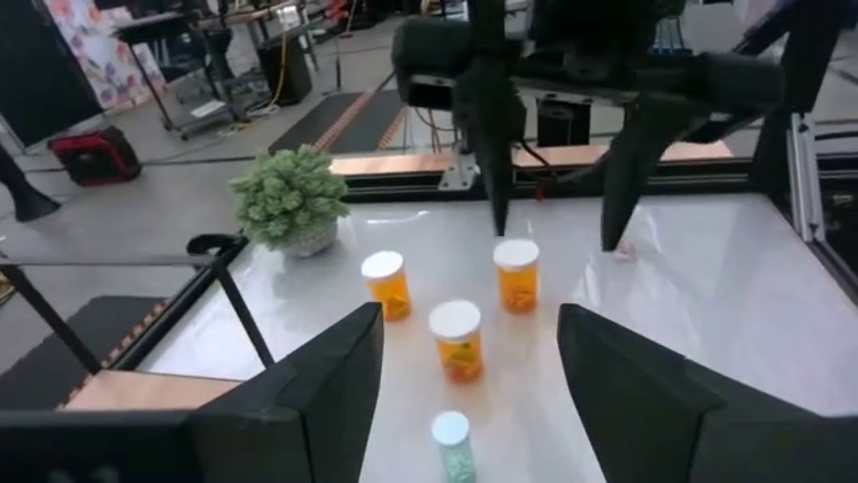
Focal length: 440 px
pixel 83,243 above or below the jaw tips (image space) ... above
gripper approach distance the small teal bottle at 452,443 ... 144 mm
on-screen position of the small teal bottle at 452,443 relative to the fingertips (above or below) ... below
